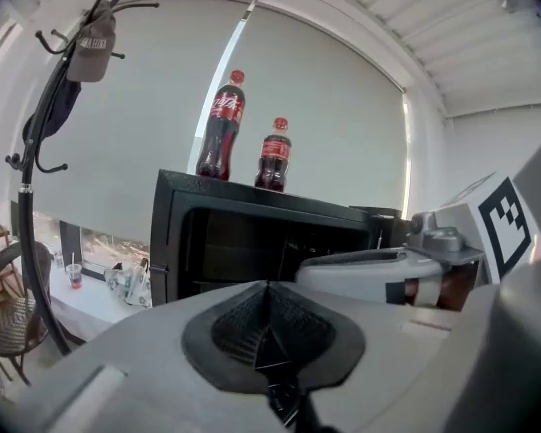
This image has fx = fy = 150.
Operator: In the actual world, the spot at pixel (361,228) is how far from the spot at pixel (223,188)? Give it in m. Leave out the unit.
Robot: 0.243
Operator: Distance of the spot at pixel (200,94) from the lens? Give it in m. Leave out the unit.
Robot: 0.591
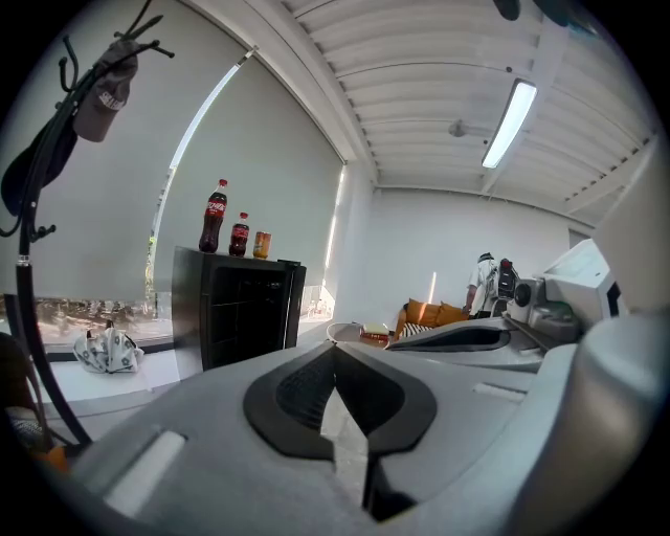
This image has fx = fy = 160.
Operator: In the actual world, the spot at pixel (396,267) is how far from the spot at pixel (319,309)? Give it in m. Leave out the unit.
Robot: 1.537
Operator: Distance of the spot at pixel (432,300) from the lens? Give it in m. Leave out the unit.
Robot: 2.390
